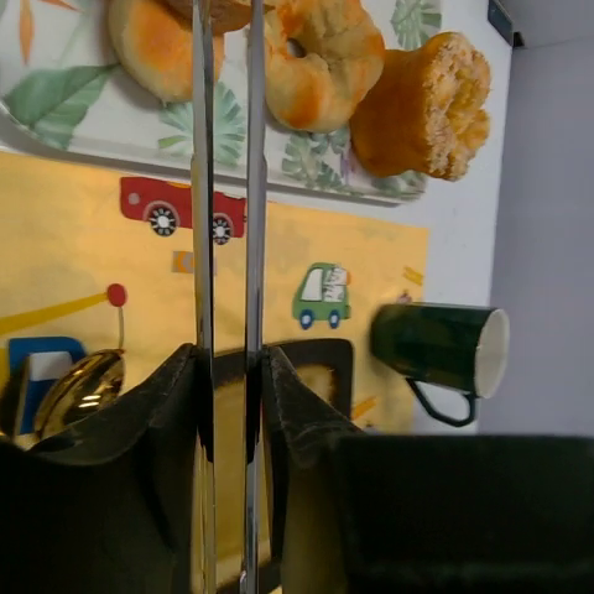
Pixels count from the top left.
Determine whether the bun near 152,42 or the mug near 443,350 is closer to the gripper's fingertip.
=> The bun
